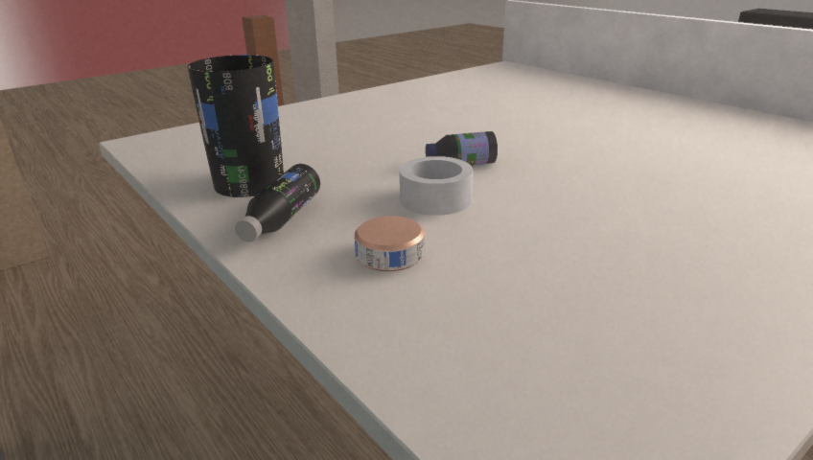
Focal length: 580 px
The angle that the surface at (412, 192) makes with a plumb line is 0°.
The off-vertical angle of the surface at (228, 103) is 1°.
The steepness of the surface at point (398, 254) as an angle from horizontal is 89°.
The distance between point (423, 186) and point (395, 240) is 144 millimeters.
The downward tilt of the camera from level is 27°.
